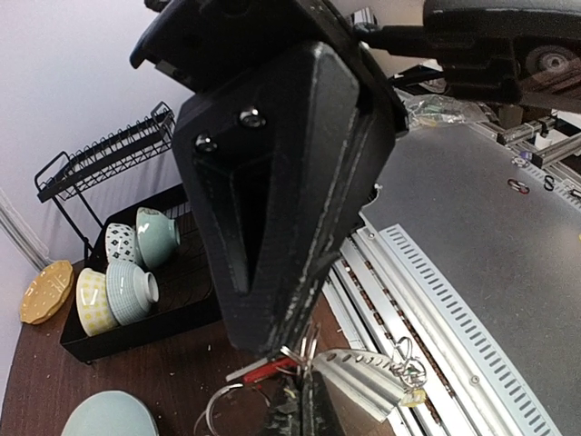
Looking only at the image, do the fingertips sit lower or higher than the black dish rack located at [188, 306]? lower
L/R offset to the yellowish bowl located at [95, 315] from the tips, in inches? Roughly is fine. left 12 inches
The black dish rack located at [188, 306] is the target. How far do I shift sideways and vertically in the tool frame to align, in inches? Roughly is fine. left 6 inches; down 6 inches
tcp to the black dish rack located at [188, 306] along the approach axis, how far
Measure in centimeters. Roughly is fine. about 23 centimeters
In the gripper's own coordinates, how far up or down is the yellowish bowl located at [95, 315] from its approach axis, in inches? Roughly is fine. down 8 inches
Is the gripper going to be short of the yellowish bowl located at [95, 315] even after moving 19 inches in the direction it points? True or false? false
